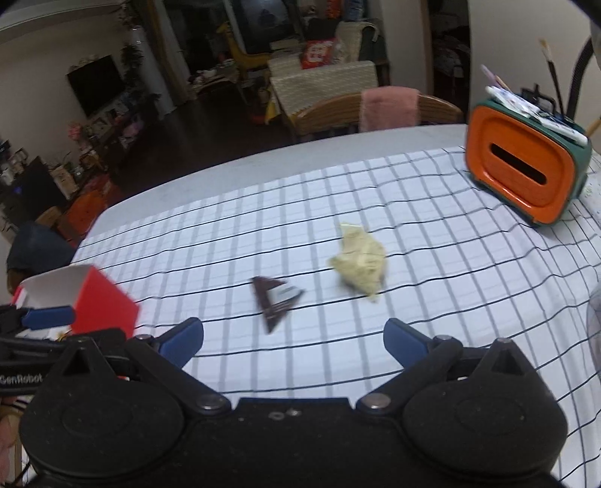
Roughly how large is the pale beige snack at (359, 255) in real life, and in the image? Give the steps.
Physical span ≈ 5.9 cm
Opposite edges: (351, 284), (367, 233)
Span in pixels = sqrt((367 - 351)^2 + (284 - 233)^2) = 53 px
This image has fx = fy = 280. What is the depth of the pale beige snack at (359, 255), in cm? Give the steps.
Distance from the camera = focal length * physical span / span in pixels = 280 * 5.9 / 53 = 31.2 cm
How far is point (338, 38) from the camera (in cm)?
169.1
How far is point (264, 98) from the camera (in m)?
2.491
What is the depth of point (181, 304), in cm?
35.9
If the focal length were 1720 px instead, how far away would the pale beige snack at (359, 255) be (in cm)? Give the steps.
Distance from the camera = focal length * physical span / span in pixels = 1720 * 5.9 / 53 = 191.5 cm
